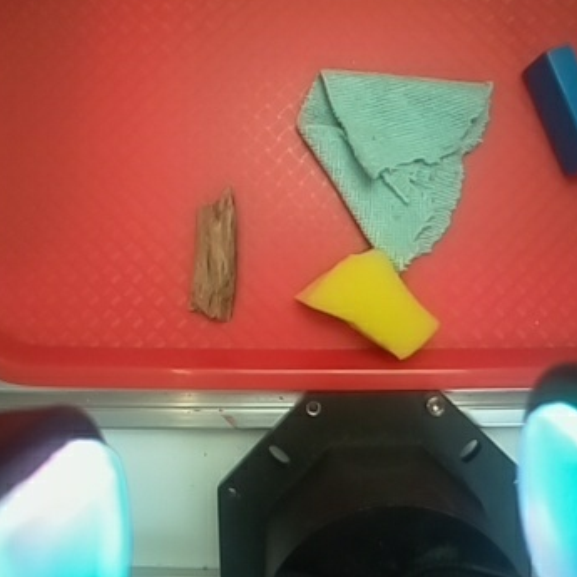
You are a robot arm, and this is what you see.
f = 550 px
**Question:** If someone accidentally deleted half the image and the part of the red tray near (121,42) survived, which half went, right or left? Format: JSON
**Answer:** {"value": "right"}

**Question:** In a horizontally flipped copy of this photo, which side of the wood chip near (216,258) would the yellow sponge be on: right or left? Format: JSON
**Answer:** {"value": "left"}

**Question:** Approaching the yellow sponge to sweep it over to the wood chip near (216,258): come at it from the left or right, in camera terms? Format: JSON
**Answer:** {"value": "right"}

